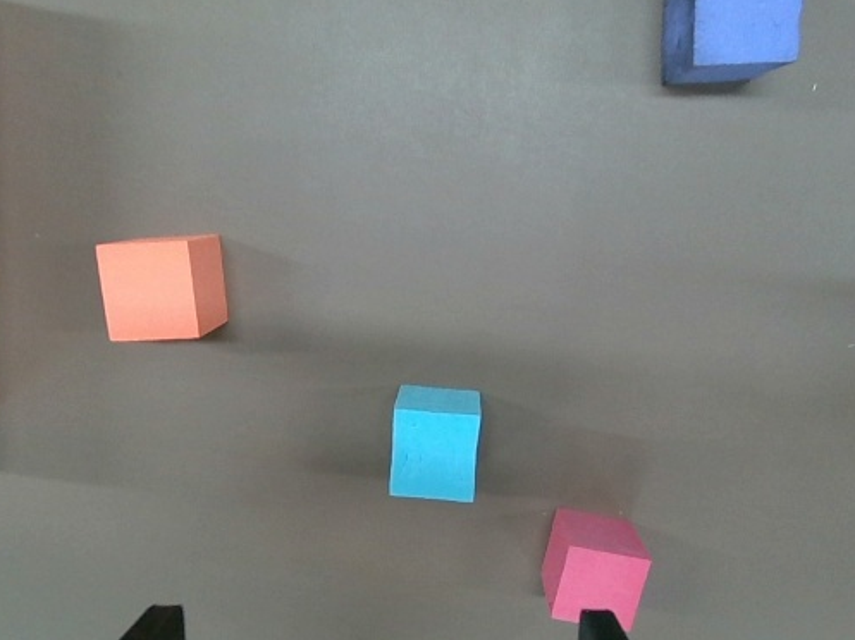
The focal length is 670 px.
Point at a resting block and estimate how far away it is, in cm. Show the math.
Position in the image: (733, 7)
Endpoints: (664, 18), (800, 18)
Size in the image = 800 - 664 = 136 px
Actual size ≈ 7.6 cm
Distance = focal length × actual size / size in the image = 670 × 7.6 / 136 = 37.4 cm
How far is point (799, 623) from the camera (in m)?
0.533
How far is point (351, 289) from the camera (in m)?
0.474
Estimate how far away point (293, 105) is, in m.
0.444
